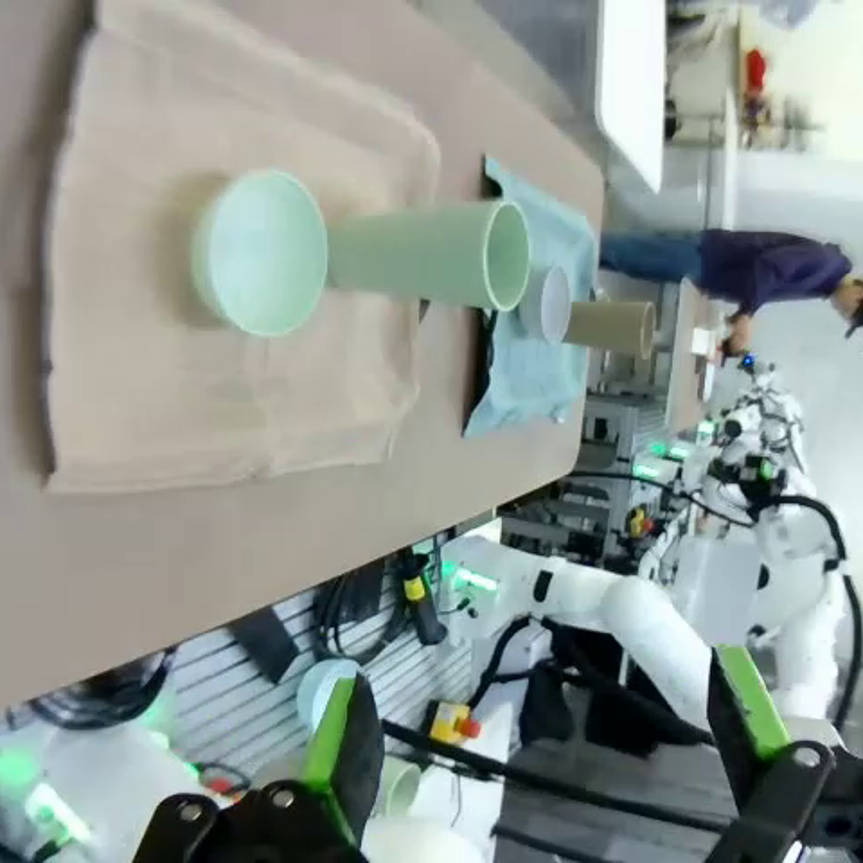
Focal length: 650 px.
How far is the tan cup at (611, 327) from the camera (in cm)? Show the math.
Actual size ≈ 7.4 cm
Endpoints: (607, 349), (617, 303)
Size in pixels = √((617 - 607)² + (349 - 303)²) = 47 px
Depth = focal length · actual size / size in pixels = 650 · 7.4 / 47 = 102.3 cm
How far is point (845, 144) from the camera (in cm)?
372.8
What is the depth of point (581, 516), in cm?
306.2
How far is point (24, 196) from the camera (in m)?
0.302
